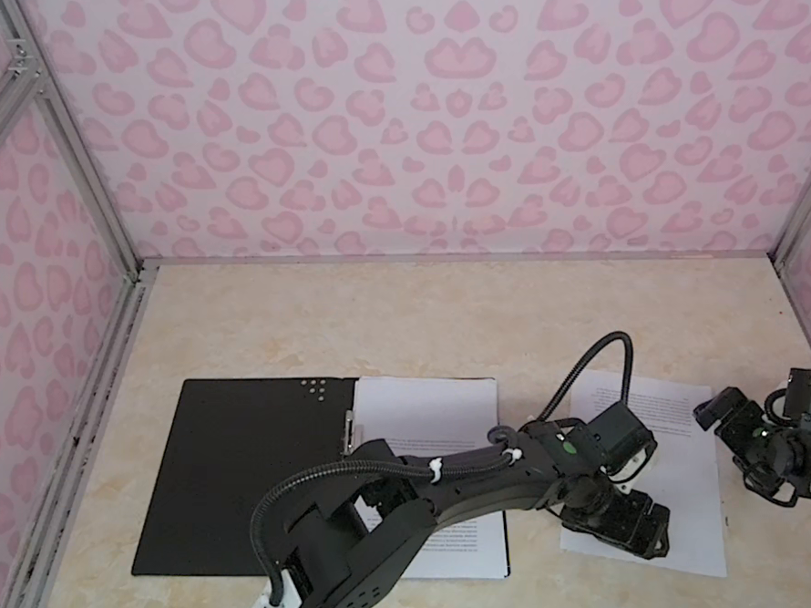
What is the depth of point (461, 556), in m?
0.89
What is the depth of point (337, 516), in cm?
56.9
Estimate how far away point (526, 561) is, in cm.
88.6
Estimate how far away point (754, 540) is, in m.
0.90
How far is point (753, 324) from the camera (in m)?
1.14
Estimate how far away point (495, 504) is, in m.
0.63
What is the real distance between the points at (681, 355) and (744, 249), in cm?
31.6
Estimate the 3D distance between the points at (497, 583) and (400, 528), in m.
0.40
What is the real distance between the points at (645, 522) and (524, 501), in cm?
22.1
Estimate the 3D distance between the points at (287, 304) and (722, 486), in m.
0.74
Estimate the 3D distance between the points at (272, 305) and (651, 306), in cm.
65.3
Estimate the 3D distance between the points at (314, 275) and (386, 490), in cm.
69.5
